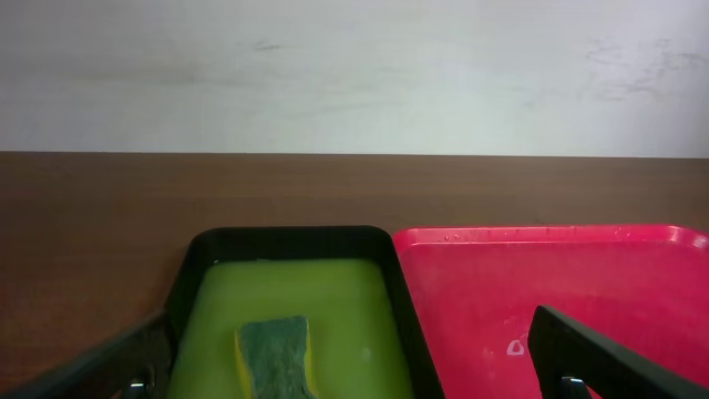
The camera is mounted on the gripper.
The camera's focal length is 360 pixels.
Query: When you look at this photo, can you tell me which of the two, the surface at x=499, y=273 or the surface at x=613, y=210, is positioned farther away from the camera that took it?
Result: The surface at x=613, y=210.
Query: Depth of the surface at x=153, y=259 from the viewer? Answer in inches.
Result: Roughly 14.2 inches.
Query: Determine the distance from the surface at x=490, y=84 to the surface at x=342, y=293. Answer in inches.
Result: Roughly 18.0 inches.
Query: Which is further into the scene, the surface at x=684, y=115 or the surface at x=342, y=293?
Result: The surface at x=684, y=115.
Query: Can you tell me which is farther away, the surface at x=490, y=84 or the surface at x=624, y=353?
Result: The surface at x=490, y=84.
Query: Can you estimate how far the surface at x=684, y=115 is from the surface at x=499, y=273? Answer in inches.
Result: Roughly 24.0 inches.
